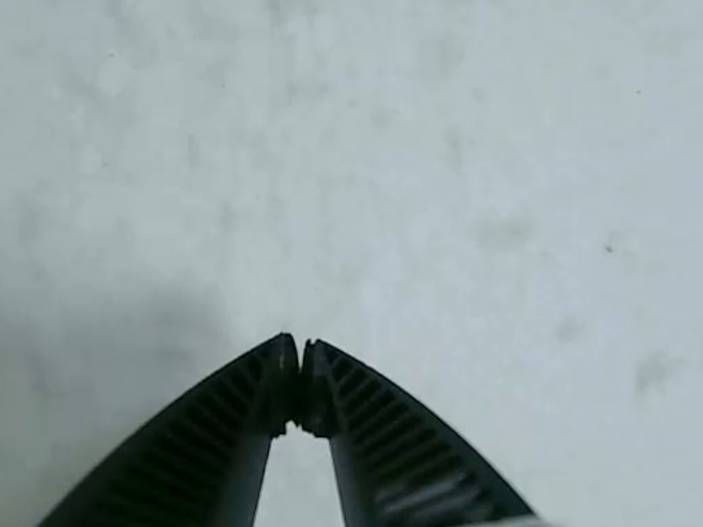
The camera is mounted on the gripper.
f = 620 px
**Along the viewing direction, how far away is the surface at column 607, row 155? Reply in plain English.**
8.9 inches from the camera.

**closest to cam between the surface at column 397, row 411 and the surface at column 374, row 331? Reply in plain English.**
The nearer one is the surface at column 397, row 411.

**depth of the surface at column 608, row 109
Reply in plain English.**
About 9.0 inches from the camera.

